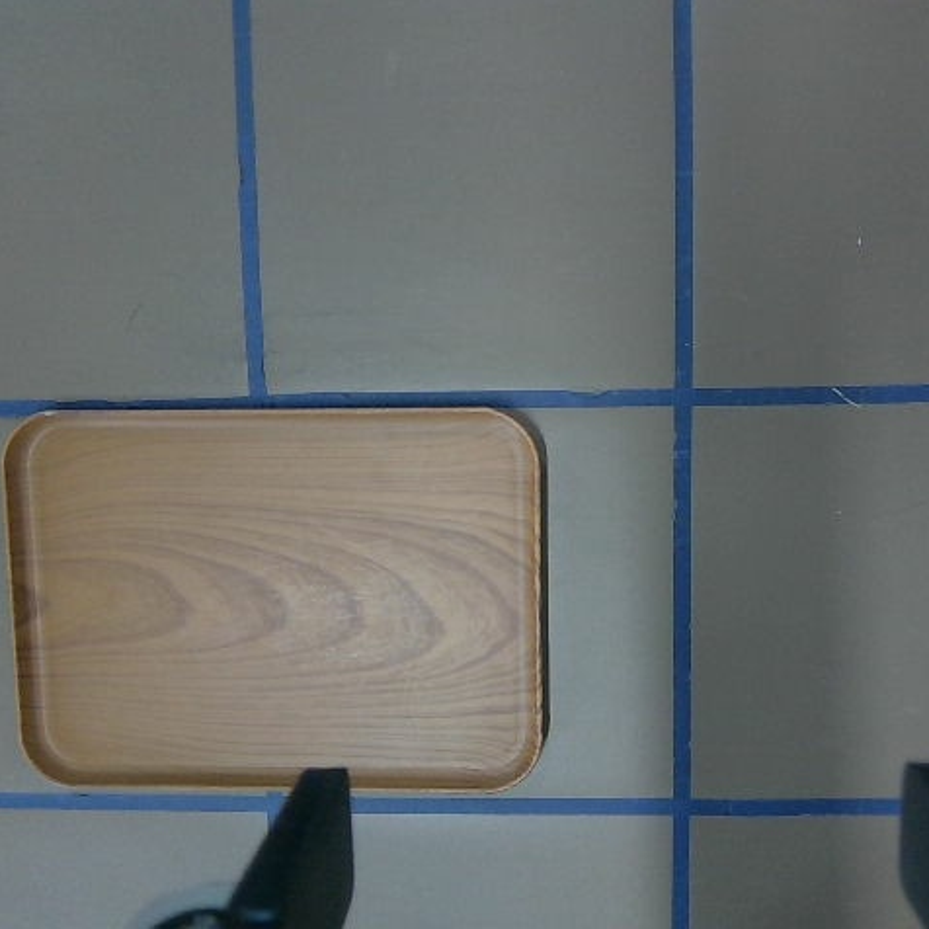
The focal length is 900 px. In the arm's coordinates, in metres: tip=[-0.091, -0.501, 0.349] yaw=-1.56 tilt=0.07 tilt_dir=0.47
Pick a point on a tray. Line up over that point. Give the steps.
Tray: pixel (260, 596)
Where the gripper would land: (597, 533)
Gap right in the picture ≈ -0.199 m
Gap up in the picture ≈ -0.034 m
Picture right, in the arm's axes = (cos(yaw), sin(yaw)) = (cos(-1.56), sin(-1.56)) = (0.011, -1.000)
Picture up, in the arm's axes = (-sin(yaw), cos(yaw)) = (1.000, 0.011)
Move = gap right × picture right + gap up × picture up = -0.199 × (0.011, -1.000) + (-0.034) × (1.000, 0.011) = (-0.036, 0.199) m
New position = tip + move = (-0.091, -0.501) + (-0.036, 0.199) = (-0.127, -0.302) m
Distance to move = √((-0.036)² + 0.199²) = 0.202 m
Lined up before moving (within 0.02 m)? 0.202 ≥ 0.02, so no
